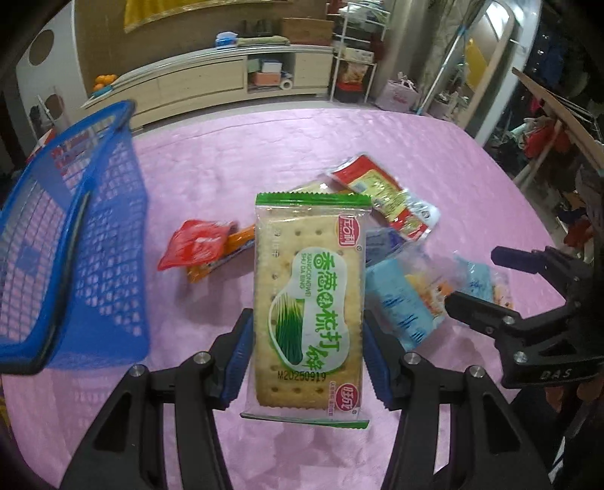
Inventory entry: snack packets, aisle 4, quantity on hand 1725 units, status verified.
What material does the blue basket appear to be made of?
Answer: The blue basket appears to be made of plastic.
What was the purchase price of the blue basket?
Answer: The photo cannot show its price.
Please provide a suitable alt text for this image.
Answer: A robotic gripper holds a packaged snack above a pink-covered table with a basket and other packets on it.
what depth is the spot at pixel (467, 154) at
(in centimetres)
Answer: 40.3
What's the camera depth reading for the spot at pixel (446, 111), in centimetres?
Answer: 159.4
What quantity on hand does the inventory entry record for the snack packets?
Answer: The inventory entry records a quantity on hand of 1725 units.
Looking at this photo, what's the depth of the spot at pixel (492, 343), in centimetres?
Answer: 18.3
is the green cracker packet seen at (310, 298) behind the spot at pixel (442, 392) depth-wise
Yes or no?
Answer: yes
